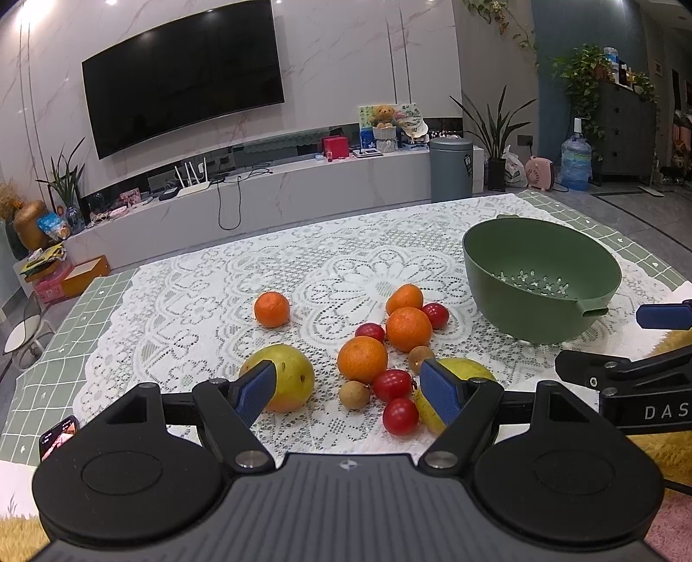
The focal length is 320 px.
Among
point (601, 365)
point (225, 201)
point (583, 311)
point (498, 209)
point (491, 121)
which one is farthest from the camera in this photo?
point (491, 121)

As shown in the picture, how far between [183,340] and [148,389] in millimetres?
333

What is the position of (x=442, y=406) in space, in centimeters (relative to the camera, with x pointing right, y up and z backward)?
(3.6, -4.4, -11.2)

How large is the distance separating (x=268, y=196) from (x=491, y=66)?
1.821 m

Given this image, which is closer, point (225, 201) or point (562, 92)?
point (225, 201)

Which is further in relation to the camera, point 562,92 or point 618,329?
point 562,92

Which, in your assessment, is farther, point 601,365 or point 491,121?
point 491,121

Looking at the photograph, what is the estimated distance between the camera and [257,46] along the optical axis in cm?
137.2

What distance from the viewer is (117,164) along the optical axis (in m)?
1.565

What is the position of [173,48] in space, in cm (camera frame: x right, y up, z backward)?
(-98.3, 136.0, -123.8)

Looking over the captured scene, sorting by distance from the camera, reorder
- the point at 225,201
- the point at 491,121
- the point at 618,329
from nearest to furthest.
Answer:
the point at 618,329, the point at 225,201, the point at 491,121

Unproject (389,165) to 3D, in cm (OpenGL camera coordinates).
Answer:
(24.5, 70.9, -175.7)

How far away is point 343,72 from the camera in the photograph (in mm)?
1635

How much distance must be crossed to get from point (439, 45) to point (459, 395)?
231.2 cm

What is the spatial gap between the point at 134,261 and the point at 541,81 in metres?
3.213

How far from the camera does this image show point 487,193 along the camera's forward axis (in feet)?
6.394

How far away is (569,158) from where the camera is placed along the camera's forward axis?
1913 millimetres

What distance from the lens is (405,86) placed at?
5.745 feet

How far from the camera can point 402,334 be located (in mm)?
309

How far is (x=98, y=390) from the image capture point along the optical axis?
30.9 centimetres

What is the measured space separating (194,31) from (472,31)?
1.799m

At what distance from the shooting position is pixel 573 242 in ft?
1.156

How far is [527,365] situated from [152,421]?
0.324m
